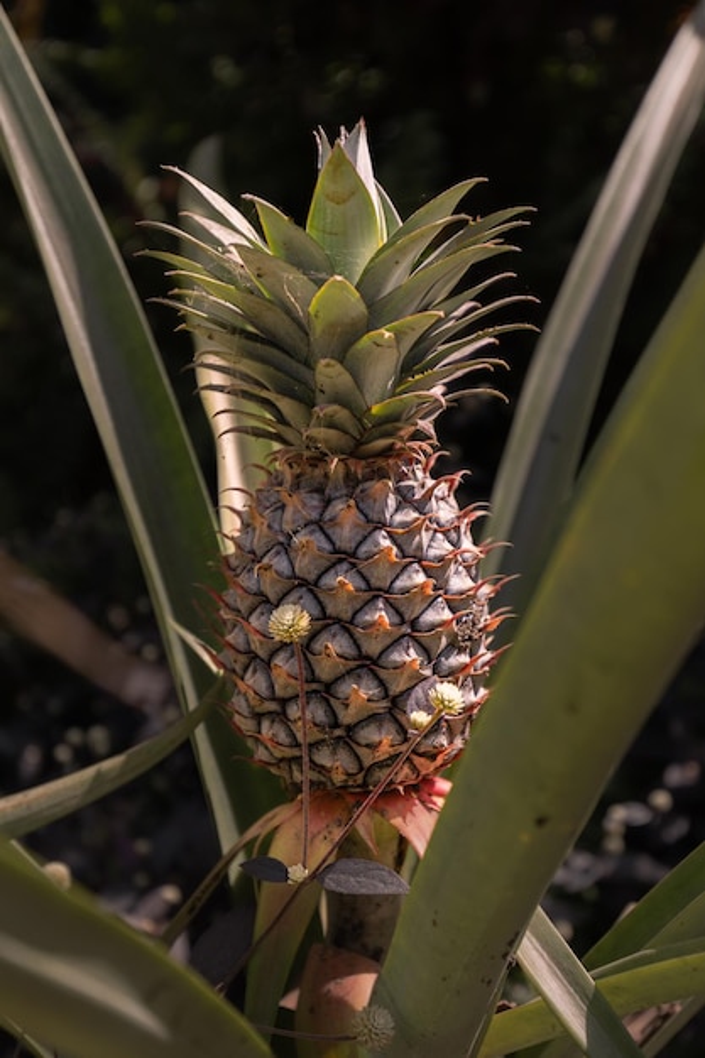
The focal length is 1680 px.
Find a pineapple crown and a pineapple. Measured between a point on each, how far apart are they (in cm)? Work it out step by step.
Pineapple crown: at (338, 310), depth ≈ 65.3 cm
Pineapple: at (349, 472), depth ≈ 68.8 cm
Difference across the image ≈ 6.2 cm
Depth difference = 68.8 - 65.3 = 3.5 cm
Straight-line distance = sqrt(difference across the image^2 + depth difference^2) = sqrt(6.2^2 + 3.5^2) = 7.1 cm
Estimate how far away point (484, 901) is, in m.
0.518
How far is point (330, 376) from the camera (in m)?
0.656
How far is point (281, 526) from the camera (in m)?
0.684
